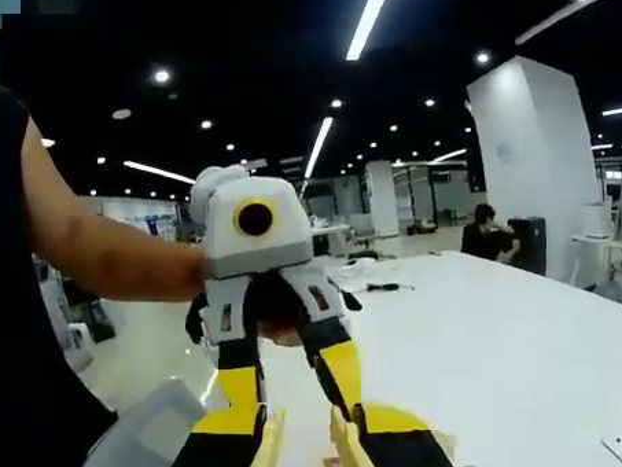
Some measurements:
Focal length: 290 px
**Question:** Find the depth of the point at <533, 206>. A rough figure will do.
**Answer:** 224 centimeters

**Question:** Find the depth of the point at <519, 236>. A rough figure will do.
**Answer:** 223 centimeters

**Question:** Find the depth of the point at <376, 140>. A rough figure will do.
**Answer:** 557 centimeters

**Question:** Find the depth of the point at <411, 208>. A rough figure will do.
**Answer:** 596 centimeters

